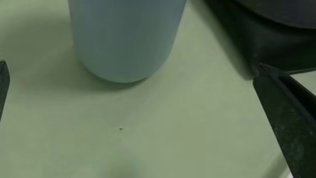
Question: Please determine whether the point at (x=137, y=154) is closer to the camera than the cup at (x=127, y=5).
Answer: no

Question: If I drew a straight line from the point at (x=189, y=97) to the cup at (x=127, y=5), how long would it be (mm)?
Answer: Going straight from the point at (x=189, y=97) to the cup at (x=127, y=5) covers 91 millimeters.

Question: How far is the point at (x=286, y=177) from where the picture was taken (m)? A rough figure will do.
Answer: In camera coordinates, the point at (x=286, y=177) has a depth of 0.20 meters.

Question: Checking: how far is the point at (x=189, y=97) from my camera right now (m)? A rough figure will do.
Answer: The point at (x=189, y=97) has a depth from the camera of 0.23 meters.

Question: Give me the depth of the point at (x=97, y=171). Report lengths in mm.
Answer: From the viewpoint of this photo, the point at (x=97, y=171) is 189 millimeters away.

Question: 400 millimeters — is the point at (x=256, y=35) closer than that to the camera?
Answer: yes

